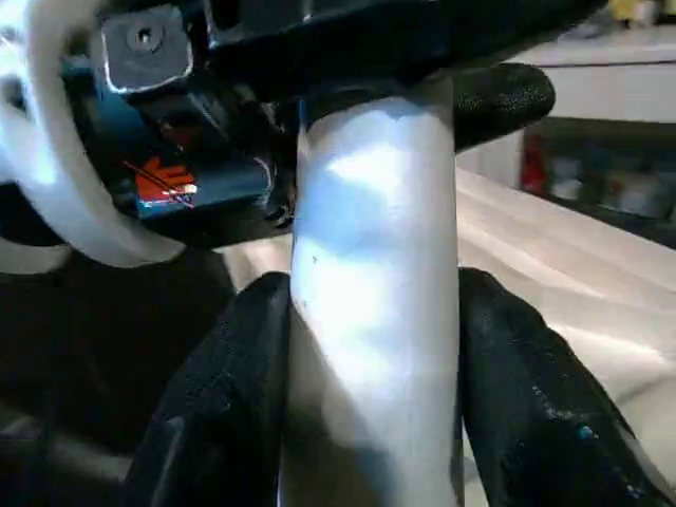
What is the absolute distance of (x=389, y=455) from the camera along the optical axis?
7.6cm

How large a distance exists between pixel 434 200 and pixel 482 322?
0.089 ft

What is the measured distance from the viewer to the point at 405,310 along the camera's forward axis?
0.081m

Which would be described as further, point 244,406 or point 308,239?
point 308,239

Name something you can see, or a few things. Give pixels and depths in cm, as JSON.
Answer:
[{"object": "leg", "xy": [370, 297], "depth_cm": 8.2}]

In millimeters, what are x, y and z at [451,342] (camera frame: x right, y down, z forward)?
(23, 17, 84)

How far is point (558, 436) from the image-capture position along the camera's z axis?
60 millimetres

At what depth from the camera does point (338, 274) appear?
0.085 meters

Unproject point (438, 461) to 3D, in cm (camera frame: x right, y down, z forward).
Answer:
(2.0, 3.9, 7.9)

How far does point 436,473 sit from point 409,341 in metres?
0.025

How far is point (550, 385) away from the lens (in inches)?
2.53

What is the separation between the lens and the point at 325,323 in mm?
83

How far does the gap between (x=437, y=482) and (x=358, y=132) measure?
7.2cm

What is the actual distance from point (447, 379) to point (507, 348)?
0.015 meters

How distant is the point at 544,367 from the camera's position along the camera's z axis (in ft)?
0.221

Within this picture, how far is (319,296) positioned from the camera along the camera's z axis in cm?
8.6
